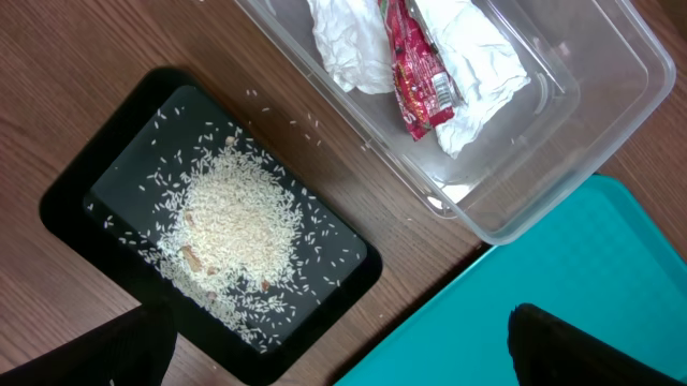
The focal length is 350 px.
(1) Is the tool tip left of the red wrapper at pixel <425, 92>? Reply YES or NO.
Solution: YES
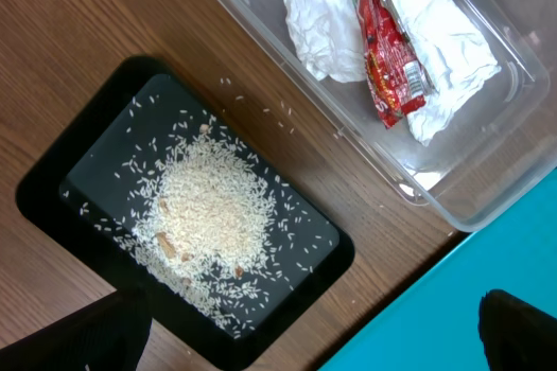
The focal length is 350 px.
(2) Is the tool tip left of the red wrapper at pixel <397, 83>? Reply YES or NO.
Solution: YES
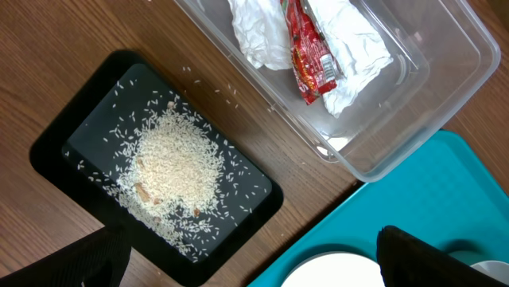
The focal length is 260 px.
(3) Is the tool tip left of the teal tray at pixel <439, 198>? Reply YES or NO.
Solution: YES
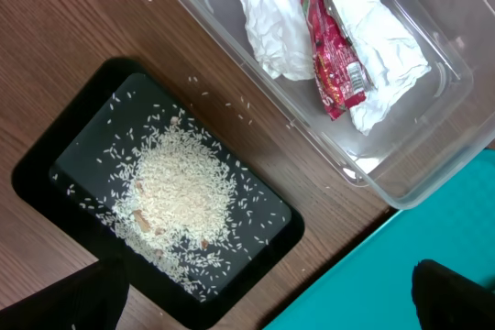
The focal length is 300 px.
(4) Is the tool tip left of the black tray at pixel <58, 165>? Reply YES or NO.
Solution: NO
